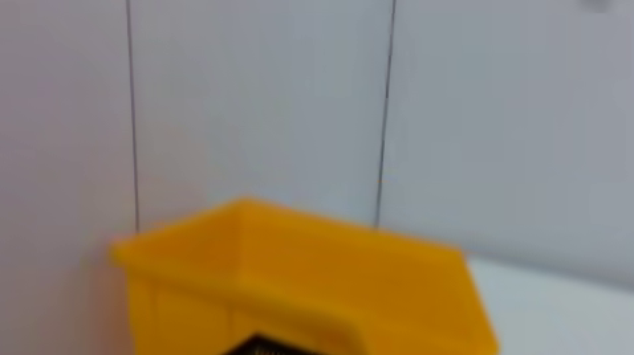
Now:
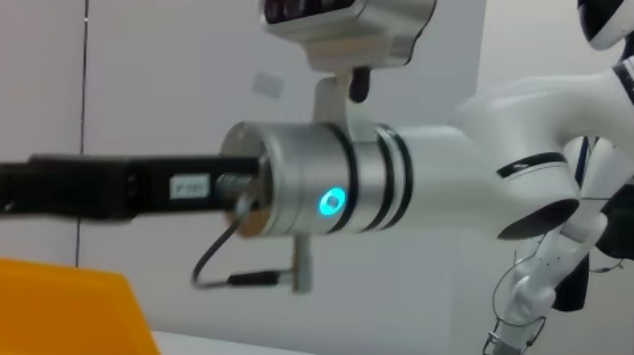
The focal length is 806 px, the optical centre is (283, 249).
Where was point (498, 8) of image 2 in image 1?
out of view
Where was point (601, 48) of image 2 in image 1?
out of view
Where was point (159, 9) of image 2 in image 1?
out of view
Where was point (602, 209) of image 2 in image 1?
out of view
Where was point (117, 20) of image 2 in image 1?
out of view
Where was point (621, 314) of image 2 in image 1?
out of view
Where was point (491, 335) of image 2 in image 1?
out of view
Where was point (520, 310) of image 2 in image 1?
out of view
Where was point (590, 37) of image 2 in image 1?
out of view
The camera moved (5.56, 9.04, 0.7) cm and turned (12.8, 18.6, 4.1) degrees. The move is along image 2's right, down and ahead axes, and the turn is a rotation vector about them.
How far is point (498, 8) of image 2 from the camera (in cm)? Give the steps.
In image 1: out of view, so can't triangulate
Depth by eye ≈ 234.9 cm
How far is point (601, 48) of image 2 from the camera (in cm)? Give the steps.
In image 1: out of view, so can't triangulate
Depth by eye ≈ 192.9 cm
